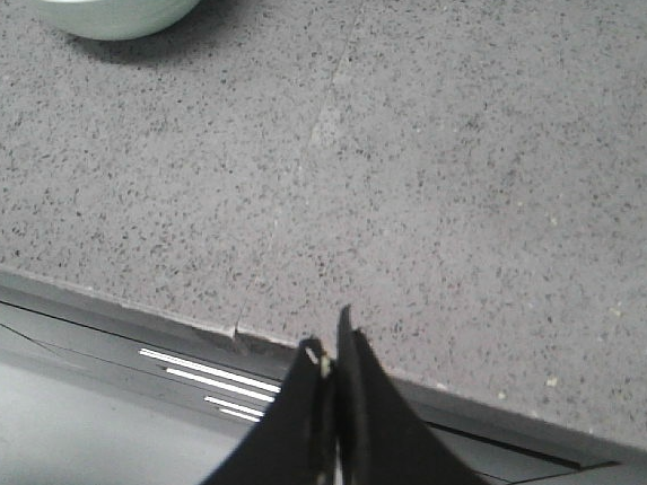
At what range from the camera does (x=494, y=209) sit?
0.280 m

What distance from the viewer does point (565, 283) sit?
26.1 centimetres

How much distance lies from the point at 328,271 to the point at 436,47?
0.508 feet

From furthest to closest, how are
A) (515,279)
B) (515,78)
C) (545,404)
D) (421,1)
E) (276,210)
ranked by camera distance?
1. (421,1)
2. (515,78)
3. (276,210)
4. (515,279)
5. (545,404)

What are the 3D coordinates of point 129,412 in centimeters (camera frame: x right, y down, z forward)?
(-38.4, 33.5, 111.6)

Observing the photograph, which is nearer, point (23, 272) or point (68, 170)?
point (23, 272)

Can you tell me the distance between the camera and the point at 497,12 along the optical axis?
33.6 cm

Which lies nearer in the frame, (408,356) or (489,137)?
(408,356)

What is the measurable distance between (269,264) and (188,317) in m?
0.046

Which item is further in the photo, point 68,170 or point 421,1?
point 421,1

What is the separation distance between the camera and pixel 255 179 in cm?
29.5

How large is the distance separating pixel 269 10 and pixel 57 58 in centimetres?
13.3

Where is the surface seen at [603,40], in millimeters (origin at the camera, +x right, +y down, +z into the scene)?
(162, -118, 322)

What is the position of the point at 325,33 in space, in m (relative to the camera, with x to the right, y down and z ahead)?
(0.001, -0.127, 0.336)

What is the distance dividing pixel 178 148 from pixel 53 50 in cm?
11.5

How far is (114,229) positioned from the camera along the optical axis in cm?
28.6

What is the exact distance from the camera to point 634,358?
0.805 ft

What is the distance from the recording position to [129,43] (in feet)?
1.121

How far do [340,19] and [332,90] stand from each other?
5.6 centimetres

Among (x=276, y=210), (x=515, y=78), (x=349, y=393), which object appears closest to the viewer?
(x=349, y=393)

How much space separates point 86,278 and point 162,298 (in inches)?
1.60

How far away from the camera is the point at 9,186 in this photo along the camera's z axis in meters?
0.301

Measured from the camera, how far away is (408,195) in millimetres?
286
